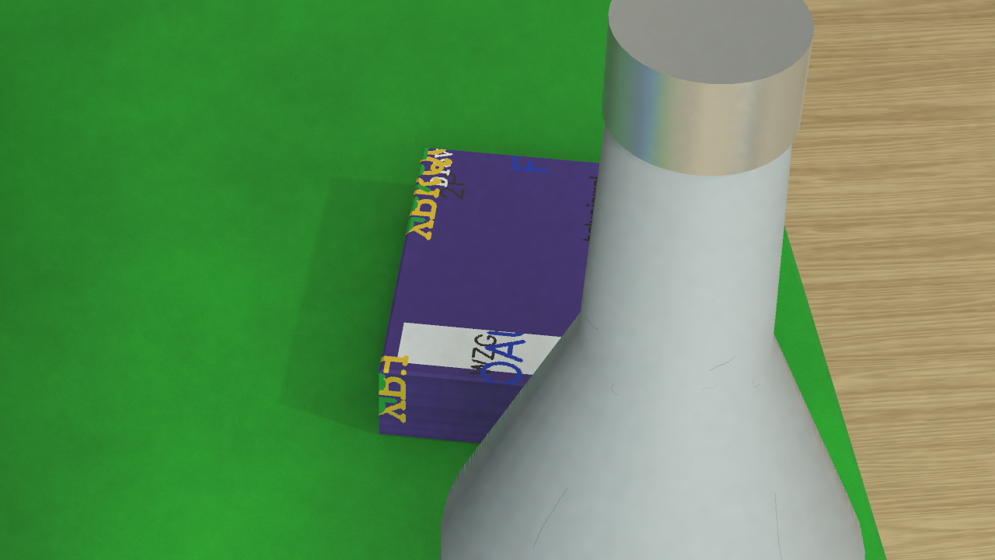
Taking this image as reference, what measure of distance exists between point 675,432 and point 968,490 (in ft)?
4.874

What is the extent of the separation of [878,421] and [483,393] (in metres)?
1.235

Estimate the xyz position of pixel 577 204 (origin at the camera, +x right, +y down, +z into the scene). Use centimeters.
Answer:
(2.5, -2.3, 72.7)

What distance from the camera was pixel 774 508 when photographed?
38.7cm

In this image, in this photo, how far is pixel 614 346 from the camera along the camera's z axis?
0.372 metres

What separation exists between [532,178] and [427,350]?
0.084 meters

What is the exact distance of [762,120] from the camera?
1.108 ft

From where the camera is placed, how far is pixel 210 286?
73.5 centimetres

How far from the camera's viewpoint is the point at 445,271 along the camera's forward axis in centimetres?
70.3

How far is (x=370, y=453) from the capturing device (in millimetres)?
685

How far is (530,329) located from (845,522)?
0.928 feet

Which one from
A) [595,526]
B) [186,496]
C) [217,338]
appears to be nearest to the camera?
[595,526]

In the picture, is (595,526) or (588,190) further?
(588,190)

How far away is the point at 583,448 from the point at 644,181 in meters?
0.055

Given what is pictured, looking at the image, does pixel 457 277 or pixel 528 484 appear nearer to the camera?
pixel 528 484

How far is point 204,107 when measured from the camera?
2.624 ft

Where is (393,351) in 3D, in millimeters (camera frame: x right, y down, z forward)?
(-30, 21, 678)

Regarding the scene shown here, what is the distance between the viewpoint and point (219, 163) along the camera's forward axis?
0.779 metres

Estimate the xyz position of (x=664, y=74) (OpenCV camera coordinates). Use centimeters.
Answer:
(2.4, -2.9, 33.2)

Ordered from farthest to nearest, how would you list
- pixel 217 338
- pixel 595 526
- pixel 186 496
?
1. pixel 217 338
2. pixel 186 496
3. pixel 595 526

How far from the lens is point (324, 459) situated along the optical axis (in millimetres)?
683

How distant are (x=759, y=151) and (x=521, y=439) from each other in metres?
0.079
